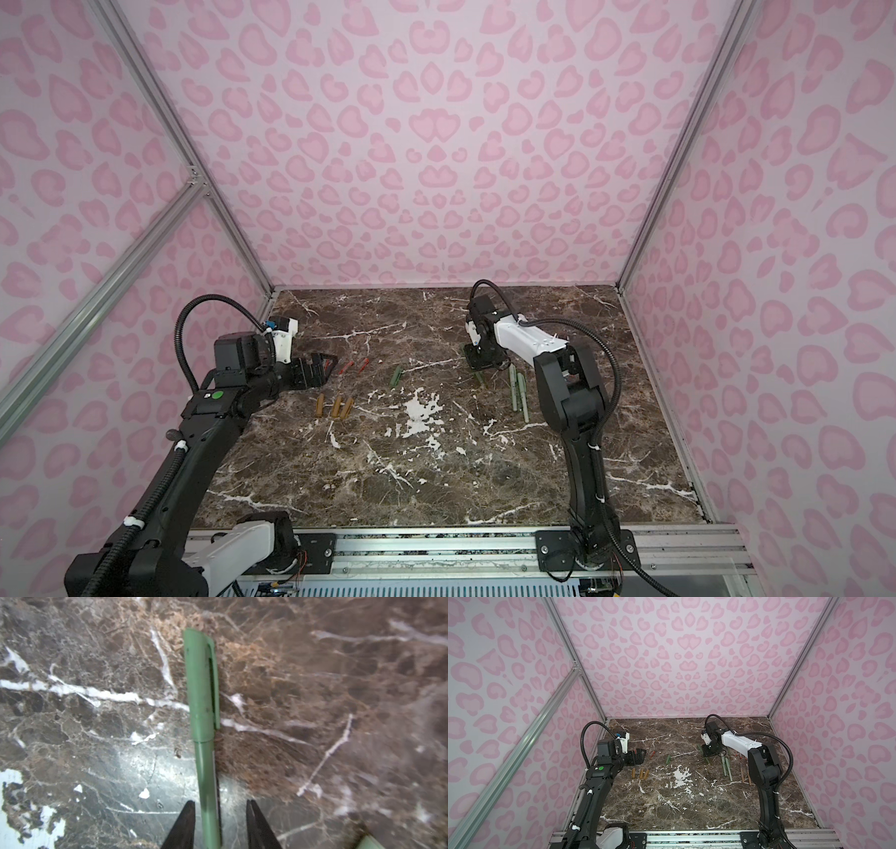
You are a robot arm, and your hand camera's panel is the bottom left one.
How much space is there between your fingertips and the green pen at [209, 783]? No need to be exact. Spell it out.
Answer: Nine millimetres
